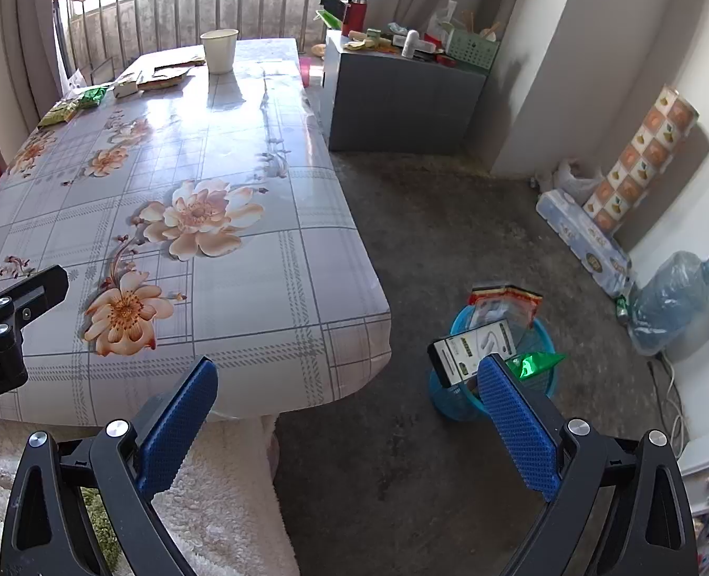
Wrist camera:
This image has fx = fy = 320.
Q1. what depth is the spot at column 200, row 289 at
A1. The z-distance from the camera to the spot at column 200, row 289 is 25.0 centimetres.

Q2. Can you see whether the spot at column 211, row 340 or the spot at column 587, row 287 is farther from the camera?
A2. Looking at the spot at column 211, row 340 and the spot at column 587, row 287, the one further back is the spot at column 587, row 287.

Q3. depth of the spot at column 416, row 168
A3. The estimated depth of the spot at column 416, row 168 from the camera is 118.5 centimetres.

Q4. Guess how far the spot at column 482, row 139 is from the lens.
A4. Measured from the camera, the spot at column 482, row 139 is 124.0 centimetres away.

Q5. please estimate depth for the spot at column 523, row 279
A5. From the viewpoint of this photo, the spot at column 523, row 279 is 97.1 centimetres away.

